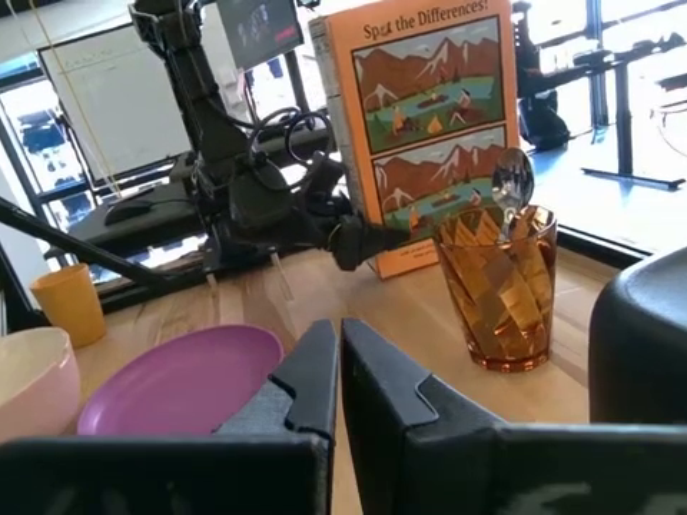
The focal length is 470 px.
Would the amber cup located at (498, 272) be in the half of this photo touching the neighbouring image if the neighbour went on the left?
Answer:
no
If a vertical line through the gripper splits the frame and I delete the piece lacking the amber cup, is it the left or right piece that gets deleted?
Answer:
left
